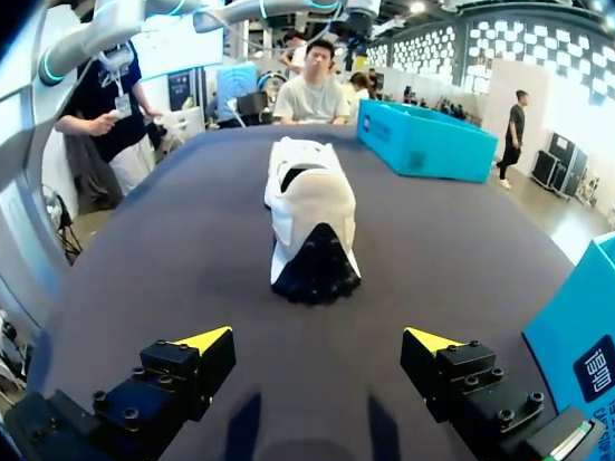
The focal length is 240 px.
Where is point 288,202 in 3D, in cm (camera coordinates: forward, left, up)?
(19.2, 1.6, 2.3)

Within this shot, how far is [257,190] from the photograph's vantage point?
1.377 ft

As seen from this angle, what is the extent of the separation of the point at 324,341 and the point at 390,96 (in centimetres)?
616.2

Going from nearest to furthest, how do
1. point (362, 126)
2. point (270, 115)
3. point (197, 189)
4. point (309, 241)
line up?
point (309, 241) < point (197, 189) < point (362, 126) < point (270, 115)

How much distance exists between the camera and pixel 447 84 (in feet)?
14.61

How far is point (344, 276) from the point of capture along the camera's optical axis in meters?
0.22

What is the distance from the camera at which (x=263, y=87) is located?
287.0 cm

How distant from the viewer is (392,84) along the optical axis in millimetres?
4752

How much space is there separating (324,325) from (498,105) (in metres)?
6.46

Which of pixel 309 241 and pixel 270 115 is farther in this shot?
pixel 270 115

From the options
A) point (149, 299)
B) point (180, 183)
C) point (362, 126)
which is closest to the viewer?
point (149, 299)

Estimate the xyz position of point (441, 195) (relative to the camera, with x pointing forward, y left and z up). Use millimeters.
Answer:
(428, -276, 76)

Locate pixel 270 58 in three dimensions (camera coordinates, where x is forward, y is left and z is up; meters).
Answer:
(4.274, 0.887, 3.940)

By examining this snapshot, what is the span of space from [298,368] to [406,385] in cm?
9.3

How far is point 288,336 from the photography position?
0.635 ft

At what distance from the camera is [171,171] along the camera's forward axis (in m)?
0.54

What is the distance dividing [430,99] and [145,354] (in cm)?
654.9

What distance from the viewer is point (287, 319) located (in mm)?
208

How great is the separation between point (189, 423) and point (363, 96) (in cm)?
244.2

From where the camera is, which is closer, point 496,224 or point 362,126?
point 496,224

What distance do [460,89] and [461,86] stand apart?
21.0 centimetres

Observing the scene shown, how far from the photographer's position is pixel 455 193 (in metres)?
0.44

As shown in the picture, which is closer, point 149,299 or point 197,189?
point 149,299
